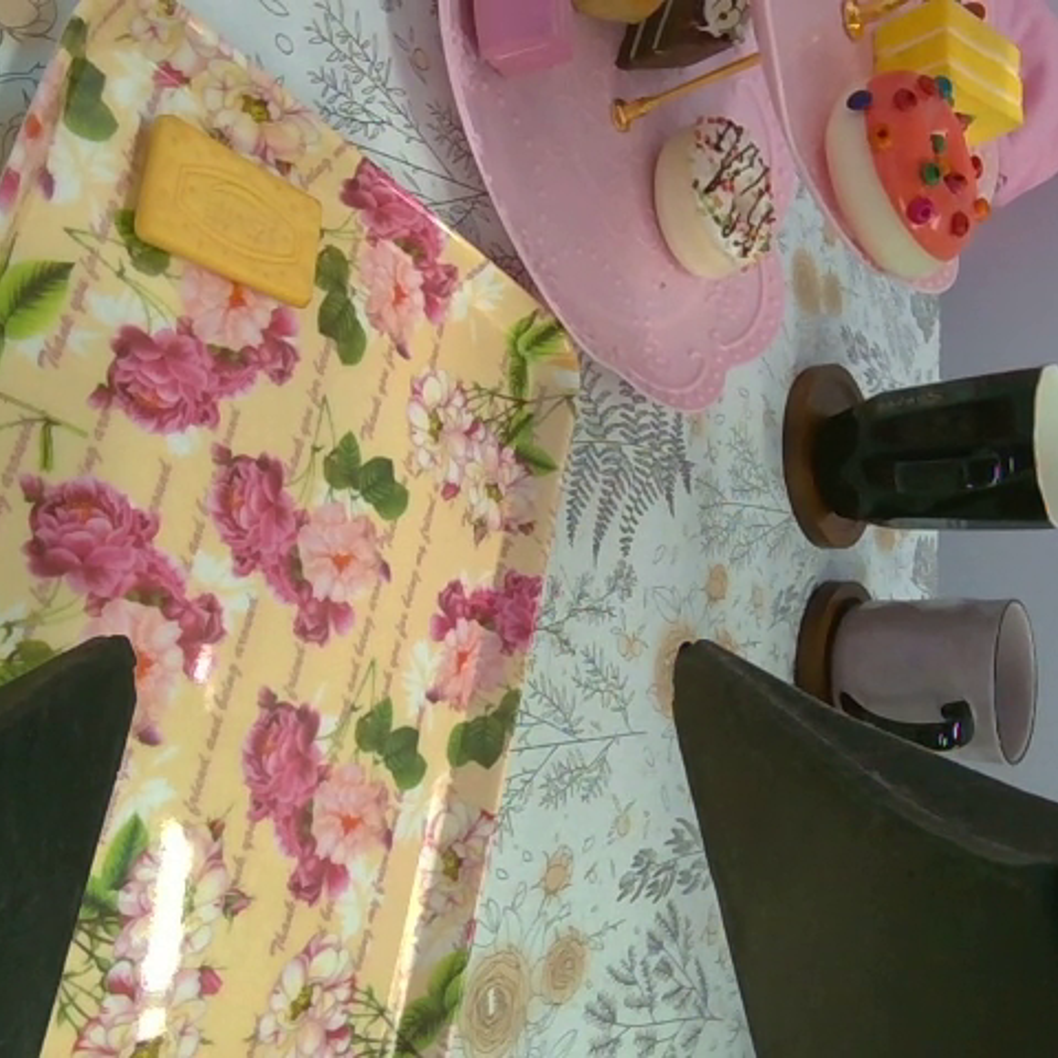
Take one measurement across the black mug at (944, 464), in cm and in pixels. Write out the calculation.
Physical size ≈ 7.5 cm
Endpoints: (944, 382), (944, 527)
Size in pixels = 527 - 382 = 145 px
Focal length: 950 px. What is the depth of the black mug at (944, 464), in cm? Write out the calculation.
Depth = focal length × physical size / size in pixels = 950 × 7.5 / 145 = 49.1 cm
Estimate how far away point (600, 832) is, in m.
0.393
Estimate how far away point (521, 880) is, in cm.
35.7
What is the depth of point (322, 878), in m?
0.284
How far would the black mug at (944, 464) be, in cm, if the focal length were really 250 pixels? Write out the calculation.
Depth = focal length × physical size / size in pixels = 250 × 7.5 / 145 = 12.9 cm
